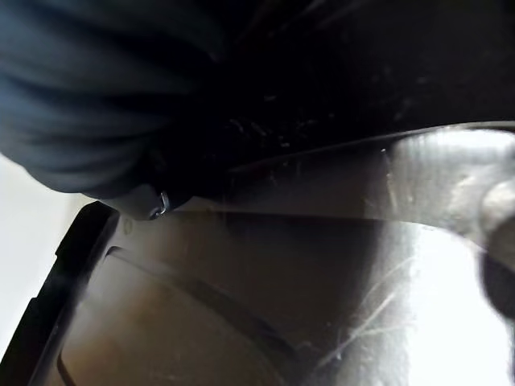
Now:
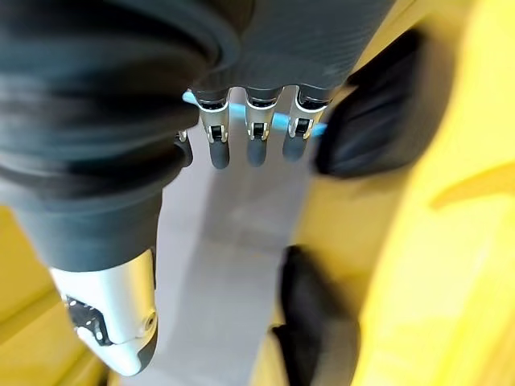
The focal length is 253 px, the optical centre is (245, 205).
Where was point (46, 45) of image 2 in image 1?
moved
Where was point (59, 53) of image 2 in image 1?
moved
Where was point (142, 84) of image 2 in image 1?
on the gripper
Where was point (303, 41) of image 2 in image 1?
moved
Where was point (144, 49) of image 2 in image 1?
on the gripper
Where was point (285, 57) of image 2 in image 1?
moved
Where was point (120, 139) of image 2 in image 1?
on the gripper
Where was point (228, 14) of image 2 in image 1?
on the gripper
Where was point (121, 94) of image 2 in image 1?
on the gripper
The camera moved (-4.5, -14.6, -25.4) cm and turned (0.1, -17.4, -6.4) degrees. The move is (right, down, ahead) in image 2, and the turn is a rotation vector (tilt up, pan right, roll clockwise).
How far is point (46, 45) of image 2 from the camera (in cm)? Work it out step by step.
Match in image 1: it moved, so can't triangulate
Depth ≈ 4.5 cm
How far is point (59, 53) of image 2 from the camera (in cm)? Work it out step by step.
Match in image 1: it moved, so can't triangulate
Depth ≈ 4.7 cm
